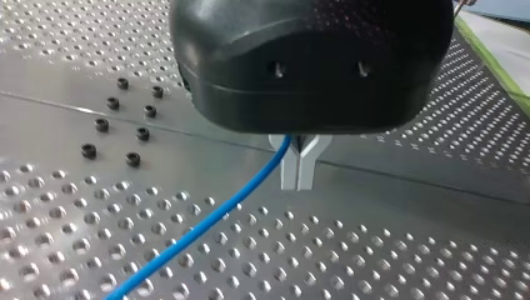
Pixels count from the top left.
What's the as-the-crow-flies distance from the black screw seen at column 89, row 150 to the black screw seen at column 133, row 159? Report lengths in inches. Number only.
1.2
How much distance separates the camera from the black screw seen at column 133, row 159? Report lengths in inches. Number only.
10.8
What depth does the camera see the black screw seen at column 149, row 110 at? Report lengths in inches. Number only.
12.7
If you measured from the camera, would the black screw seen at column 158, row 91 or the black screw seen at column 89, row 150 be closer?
black screw seen at column 89, row 150
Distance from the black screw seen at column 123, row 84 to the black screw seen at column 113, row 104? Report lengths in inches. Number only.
1.2
